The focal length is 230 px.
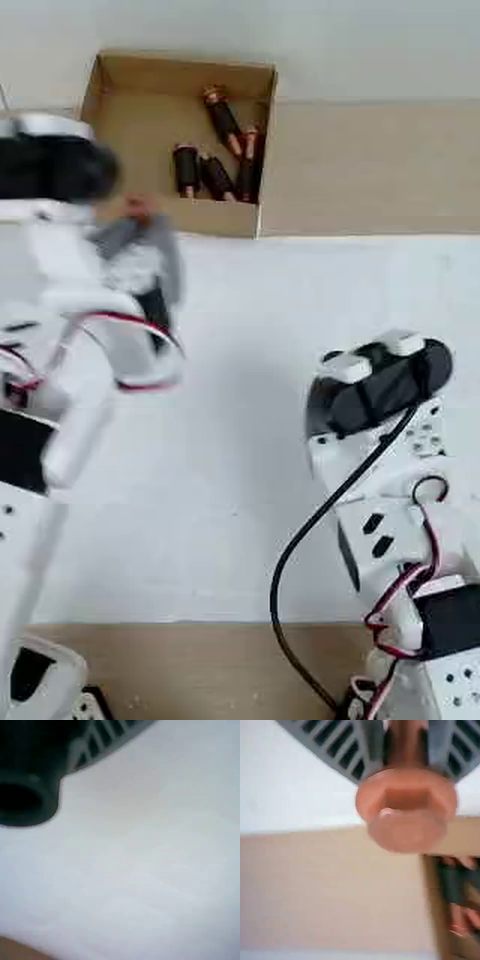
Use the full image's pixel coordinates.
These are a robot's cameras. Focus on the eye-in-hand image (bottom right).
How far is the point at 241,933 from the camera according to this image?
229 mm

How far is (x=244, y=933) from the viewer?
0.230 meters

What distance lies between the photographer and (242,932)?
23.0cm

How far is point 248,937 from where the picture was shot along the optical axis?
0.751 feet
